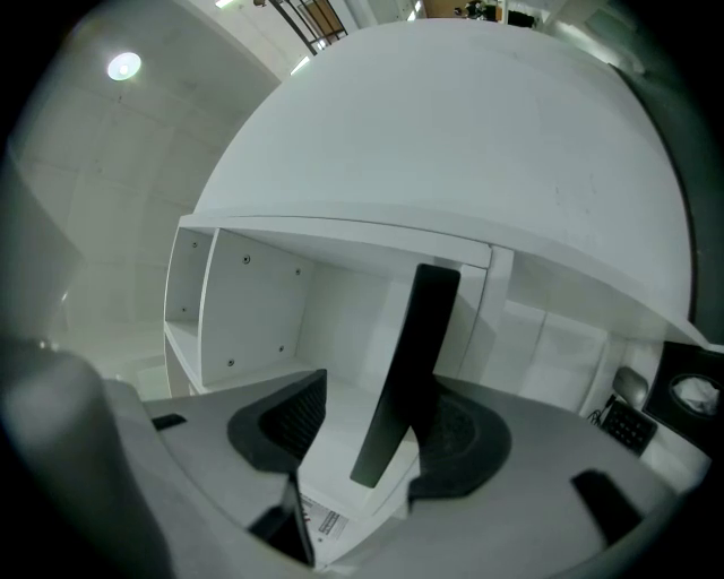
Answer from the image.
Q1. Compared with pixel (320,178), is pixel (350,282) closer to the camera?
A: No B: Yes
A1. B: Yes

Q2. In terms of distance from the camera, does pixel (513,232) exceed pixel (364,391)?
A: Yes B: No
A2. B: No

Q3. Depth of pixel (421,195) from the viewer?
A: 7.7 in B: 14.3 in C: 4.1 in
A3. B: 14.3 in

Q4. So how far away from us is pixel (389,342) in this picture?
A: 8.0 in B: 4.7 in C: 23.4 in D: 13.7 in
A4. D: 13.7 in

Q5. Give me the range from the camera to pixel (376,346).
A: 14.0 in B: 8.9 in
A5. A: 14.0 in

Q6. Any idea how far pixel (421,195) is from pixel (376,346)?
A: 14.3 in B: 28.3 in
A6. A: 14.3 in

